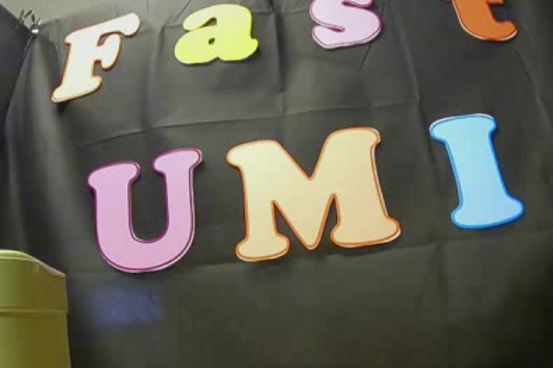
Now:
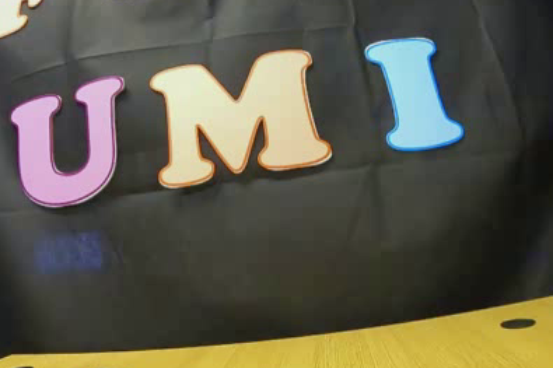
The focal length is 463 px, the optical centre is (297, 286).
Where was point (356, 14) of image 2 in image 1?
[420, 90]
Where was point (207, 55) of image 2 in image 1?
[280, 130]
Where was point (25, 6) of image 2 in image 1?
[99, 67]
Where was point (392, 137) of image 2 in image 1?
[457, 215]
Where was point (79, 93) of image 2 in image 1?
[157, 162]
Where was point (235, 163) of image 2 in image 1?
[310, 239]
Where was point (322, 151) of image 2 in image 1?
[391, 229]
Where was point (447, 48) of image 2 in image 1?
[506, 123]
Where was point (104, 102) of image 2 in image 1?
[182, 174]
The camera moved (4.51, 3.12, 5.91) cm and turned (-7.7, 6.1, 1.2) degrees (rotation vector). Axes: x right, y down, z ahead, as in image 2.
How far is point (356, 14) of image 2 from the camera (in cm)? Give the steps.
In image 1: (420, 90)
Lens distortion: too large to triangulate
Depth by eye ≈ 84.2 cm
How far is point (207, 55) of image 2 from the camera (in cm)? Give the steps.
In image 1: (280, 130)
Lens distortion: too large to triangulate
Depth by eye ≈ 85.0 cm
